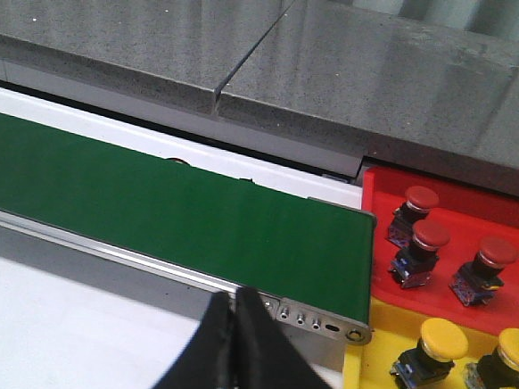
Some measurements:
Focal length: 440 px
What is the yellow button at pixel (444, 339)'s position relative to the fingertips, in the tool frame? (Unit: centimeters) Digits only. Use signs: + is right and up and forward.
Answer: [+16.9, -15.9, +20.2]
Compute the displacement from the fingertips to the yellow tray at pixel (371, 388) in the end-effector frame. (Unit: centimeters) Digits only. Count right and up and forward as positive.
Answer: [+12.3, -22.8, +22.2]
